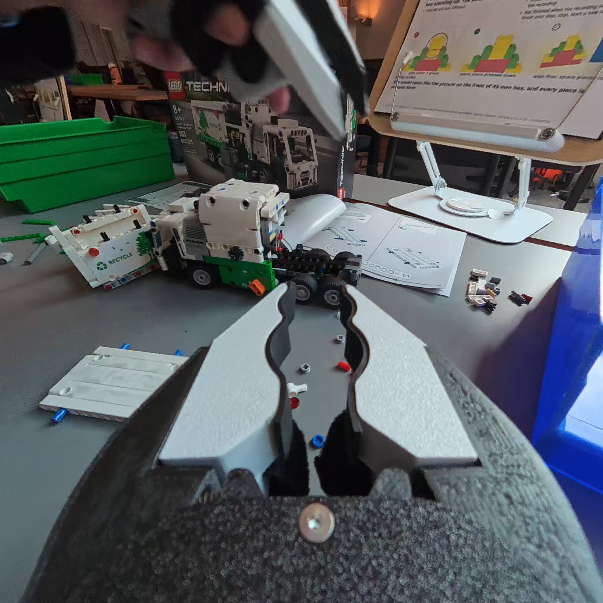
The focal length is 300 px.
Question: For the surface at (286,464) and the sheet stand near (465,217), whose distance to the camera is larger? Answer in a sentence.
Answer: Between the surface at (286,464) and the sheet stand near (465,217), the greater distance from the camera belongs to the sheet stand near (465,217).

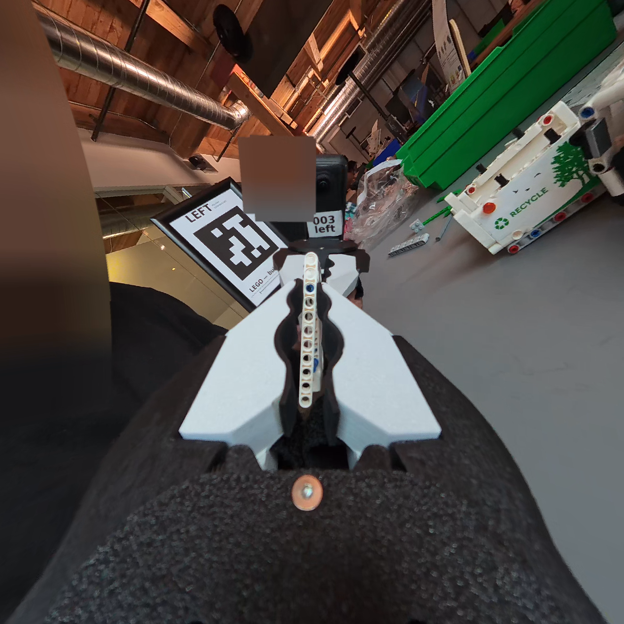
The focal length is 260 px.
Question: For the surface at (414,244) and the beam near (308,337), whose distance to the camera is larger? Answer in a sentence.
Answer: Between the surface at (414,244) and the beam near (308,337), the greater distance from the camera belongs to the surface at (414,244).

